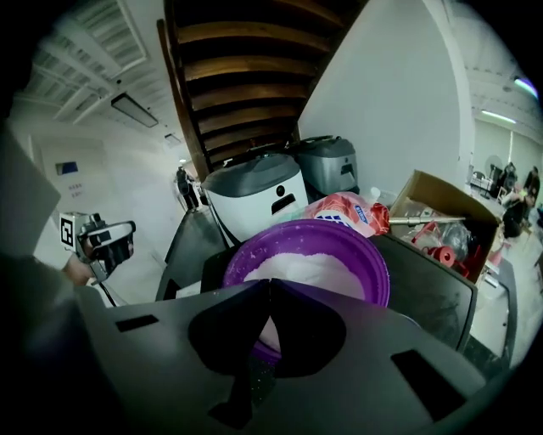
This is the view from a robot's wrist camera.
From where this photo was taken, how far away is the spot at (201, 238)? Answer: About 2.322 meters.
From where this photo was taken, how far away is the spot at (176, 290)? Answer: About 0.359 meters.
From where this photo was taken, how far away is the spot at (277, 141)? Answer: About 1.848 meters.
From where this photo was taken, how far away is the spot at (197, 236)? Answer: About 2.422 meters.
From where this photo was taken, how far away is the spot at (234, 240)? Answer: About 0.694 meters.
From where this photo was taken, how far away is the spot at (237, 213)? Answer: About 0.577 meters.
